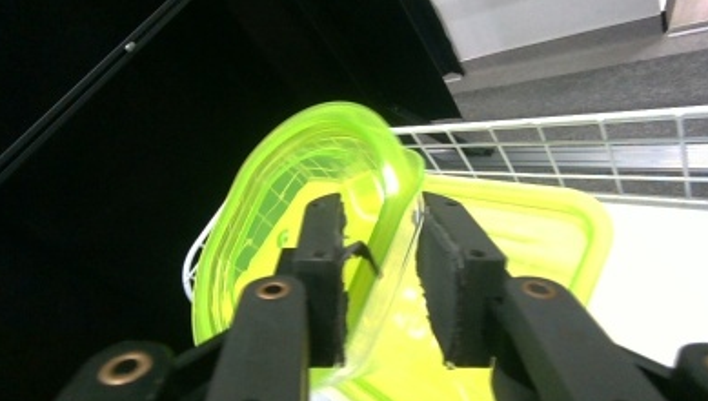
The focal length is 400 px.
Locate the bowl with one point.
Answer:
(297, 188)

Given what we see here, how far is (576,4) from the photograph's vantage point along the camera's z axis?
146.7 cm

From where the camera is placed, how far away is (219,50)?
115.7cm

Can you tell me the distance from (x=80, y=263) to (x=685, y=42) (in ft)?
6.330

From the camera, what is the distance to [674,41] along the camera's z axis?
1336 millimetres

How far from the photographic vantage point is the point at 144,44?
3.297 ft

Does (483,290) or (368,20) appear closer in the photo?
(483,290)

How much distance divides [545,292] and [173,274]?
4.055ft

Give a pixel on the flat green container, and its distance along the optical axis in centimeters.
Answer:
(528, 232), 16.1 centimeters

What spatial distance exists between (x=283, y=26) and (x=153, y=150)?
22.40 inches

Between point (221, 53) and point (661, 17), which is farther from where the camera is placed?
point (661, 17)

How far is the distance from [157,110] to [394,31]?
2.227ft

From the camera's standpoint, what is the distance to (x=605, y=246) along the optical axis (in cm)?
13.4

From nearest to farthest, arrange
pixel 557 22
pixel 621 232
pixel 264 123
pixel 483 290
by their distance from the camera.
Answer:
pixel 483 290 → pixel 621 232 → pixel 264 123 → pixel 557 22

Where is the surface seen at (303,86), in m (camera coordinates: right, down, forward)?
(-0.175, -0.389, 1.352)

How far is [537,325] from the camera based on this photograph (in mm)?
62

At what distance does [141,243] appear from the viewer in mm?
1081

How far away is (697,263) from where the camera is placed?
6.23 inches

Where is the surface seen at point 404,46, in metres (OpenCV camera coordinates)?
(0.138, -0.417, 1.077)
